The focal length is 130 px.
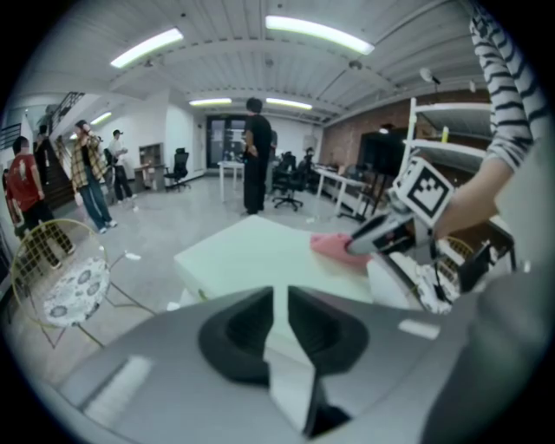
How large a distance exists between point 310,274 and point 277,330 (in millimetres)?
102

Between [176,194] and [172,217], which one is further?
[176,194]

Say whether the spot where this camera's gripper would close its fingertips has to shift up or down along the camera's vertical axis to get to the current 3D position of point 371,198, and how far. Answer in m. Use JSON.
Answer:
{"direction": "up", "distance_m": 0.436}

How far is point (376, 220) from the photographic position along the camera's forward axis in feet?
0.69

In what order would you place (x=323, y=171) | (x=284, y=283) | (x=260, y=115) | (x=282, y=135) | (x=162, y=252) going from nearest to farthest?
(x=284, y=283)
(x=162, y=252)
(x=260, y=115)
(x=323, y=171)
(x=282, y=135)

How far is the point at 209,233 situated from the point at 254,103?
1779 millimetres

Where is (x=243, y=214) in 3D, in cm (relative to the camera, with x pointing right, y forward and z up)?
(-54.0, 194.1, 11.8)

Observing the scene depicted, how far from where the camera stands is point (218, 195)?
9.027 feet

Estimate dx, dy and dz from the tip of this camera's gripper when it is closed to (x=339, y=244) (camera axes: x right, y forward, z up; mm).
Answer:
(102, 113, 14)

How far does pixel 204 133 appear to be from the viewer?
4.19 m

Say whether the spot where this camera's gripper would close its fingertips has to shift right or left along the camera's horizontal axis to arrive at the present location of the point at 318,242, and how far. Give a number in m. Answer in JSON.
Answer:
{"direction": "right", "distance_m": 0.069}

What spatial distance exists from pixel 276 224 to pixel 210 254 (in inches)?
7.04

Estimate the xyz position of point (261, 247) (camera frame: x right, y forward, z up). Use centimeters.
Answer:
(-3.4, 25.0, -4.9)

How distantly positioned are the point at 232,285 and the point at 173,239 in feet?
5.24

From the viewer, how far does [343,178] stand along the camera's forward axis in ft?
8.00

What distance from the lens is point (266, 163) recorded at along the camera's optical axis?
1710 mm

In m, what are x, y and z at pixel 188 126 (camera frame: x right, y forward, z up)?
(-2.875, 3.113, 3.075)

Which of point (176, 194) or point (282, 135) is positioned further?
point (282, 135)

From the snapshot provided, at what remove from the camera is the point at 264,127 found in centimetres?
143.1

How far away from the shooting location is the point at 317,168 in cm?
388.6

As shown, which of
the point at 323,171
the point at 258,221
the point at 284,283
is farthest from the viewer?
the point at 323,171

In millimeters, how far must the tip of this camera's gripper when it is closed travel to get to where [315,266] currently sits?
126

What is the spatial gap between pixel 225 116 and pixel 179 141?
2.32 m

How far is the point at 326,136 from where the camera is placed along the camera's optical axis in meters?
4.20

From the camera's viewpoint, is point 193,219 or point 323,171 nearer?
point 193,219

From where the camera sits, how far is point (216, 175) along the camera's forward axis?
4.92m

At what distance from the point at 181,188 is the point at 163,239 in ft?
8.20
